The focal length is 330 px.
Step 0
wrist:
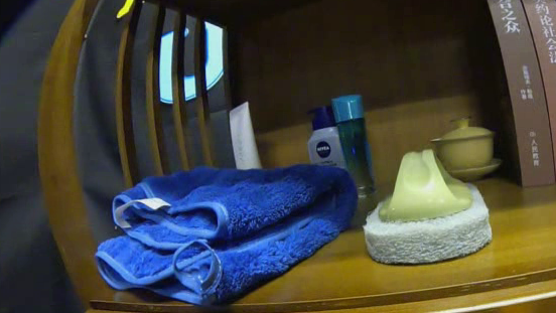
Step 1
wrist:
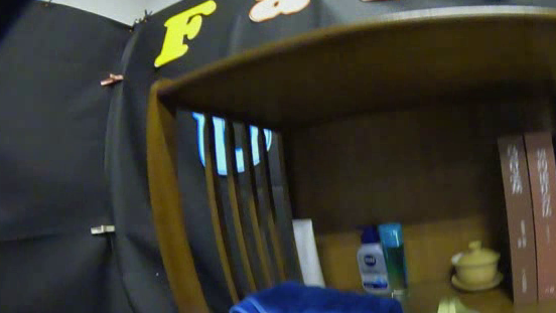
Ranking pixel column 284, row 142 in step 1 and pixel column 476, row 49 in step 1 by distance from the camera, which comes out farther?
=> pixel column 284, row 142 in step 1
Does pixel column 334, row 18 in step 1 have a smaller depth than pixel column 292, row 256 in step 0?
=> no
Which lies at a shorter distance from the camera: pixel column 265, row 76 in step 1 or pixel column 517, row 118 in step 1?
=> pixel column 265, row 76 in step 1
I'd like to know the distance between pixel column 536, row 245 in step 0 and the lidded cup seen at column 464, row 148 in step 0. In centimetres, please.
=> 22.3
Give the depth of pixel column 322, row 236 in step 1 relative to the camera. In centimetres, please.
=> 61.5
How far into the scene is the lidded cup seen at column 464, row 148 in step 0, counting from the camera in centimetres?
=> 32.0
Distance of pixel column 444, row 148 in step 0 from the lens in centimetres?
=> 33.7
